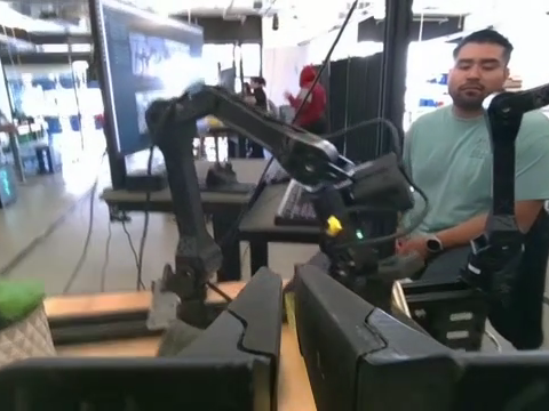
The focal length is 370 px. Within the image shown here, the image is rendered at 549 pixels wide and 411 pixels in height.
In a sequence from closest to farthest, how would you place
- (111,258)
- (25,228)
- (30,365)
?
(30,365)
(111,258)
(25,228)

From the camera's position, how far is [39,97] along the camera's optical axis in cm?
465.3

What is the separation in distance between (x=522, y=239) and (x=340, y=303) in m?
0.804

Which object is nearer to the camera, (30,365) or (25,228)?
(30,365)

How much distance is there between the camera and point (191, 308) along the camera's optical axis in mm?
668

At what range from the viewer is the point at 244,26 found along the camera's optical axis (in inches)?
191.33

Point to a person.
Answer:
(475, 148)

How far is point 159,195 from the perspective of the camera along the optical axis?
3.434 feet

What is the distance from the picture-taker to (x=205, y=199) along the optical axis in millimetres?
1001

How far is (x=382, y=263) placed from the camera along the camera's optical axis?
0.513 meters

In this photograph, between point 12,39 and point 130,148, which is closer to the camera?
point 130,148

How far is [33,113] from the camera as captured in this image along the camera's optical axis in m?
4.667

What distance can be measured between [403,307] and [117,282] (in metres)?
2.285

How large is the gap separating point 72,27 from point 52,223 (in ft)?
8.638

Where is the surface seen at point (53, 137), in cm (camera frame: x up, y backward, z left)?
(92.3, -480.0, 300.6)

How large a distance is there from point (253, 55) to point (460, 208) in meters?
4.408

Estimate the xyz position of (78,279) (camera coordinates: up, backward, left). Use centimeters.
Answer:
(-52.4, -251.9, 139.5)

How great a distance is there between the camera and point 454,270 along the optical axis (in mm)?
921
